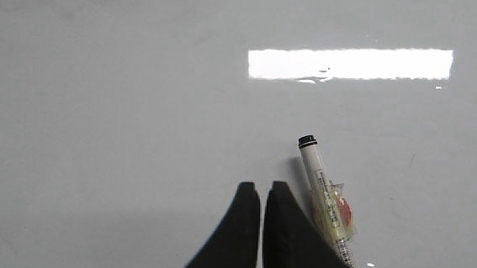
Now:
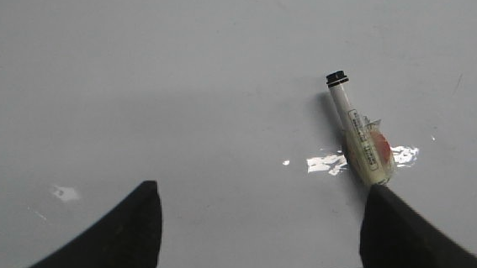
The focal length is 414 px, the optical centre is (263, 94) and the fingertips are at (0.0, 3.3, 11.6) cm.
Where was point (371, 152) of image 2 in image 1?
[333, 210]
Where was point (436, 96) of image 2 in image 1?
[392, 169]
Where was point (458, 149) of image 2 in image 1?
[410, 219]
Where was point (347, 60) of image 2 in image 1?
[316, 131]
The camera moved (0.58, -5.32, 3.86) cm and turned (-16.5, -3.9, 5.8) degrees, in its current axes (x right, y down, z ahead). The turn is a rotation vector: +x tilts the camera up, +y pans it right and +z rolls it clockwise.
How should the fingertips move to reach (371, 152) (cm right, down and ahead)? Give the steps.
Same point in image 1: (333, 210)
Lens distortion: small
With the camera's turn undone = (333, 210) rotated by (16.5, 3.9, -5.8) degrees = (365, 80)
Disparity in y = 80 - 152 = -72 px
Pixels from centre = 80 - 94 = -14 px
Depth = (focal length · move down - pixels from centre · move ahead) / disparity = (414 · (-5.32) - (-14) · 3.86) / (-72) = (-2202.48 - (-54.04)) / (-72) = -2148.44 / (-72) = 29.8 cm
Right of the camera = (x - centre x) · depth / focal length = (371 - 263) · 29.8 / 414 = 7.8 cm
Down from the camera = (y - centre y) · depth / focal length = (152 - 94) · 29.8 / 414 = 4.2 cm
From the fingertips = (right, down, depth) - fingertips = (7.8, 4.2, 29.8) - (0.0, 3.3, 11.6) = (7.8, 0.9, 18.2) cm
Between the fingers? no
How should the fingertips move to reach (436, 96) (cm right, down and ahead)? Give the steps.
Same point in image 1: (392, 169)
Lens distortion: small
With the camera's turn undone = (392, 169) rotated by (16.5, 3.9, -5.8) degrees = (424, 34)
Disparity in y = 34 - 96 = -62 px
Pixels from centre = 34 - 94 = -60 px
Depth = (focal length · move down - pixels from centre · move ahead) / disparity = (414 · (-5.32) - (-60) · 3.86) / (-62) = (-2202.48 - (-231.6)) / (-62) = -1970.88 / (-62) = 31.8 cm
Right of the camera = (x - centre x) · depth / focal length = (436 - 263) · 31.8 / 414 = 13.3 cm
Down from the camera = (y - centre y) · depth / focal length = (96 - 94) · 31.8 / 414 = 0.2 cm
From the fingertips = (right, down, depth) - fingertips = (13.3, 0.2, 31.8) - (0.0, 3.3, 11.6) = (13.3, -3.1, 20.2) cm
Between the fingers? no
